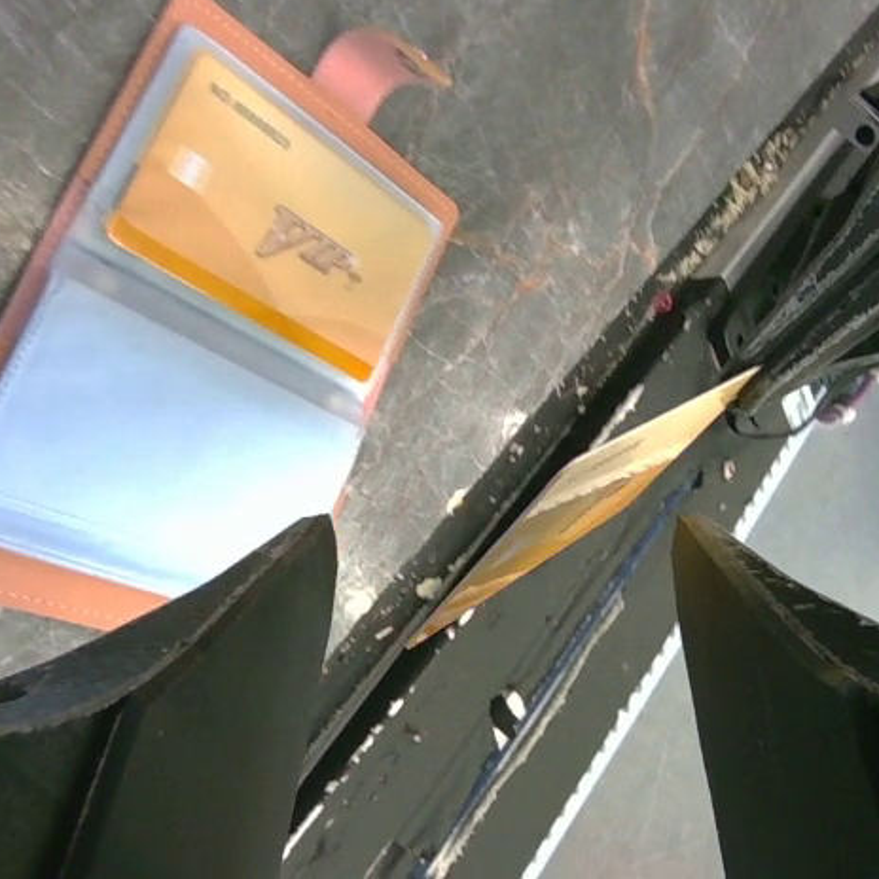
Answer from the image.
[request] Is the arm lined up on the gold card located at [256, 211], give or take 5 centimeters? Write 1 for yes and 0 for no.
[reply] 0
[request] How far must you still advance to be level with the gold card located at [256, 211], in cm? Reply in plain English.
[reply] Along the gripper's pointing direction, the gold card located at [256, 211] lies ahead of the fingertips by 10.5 centimeters.
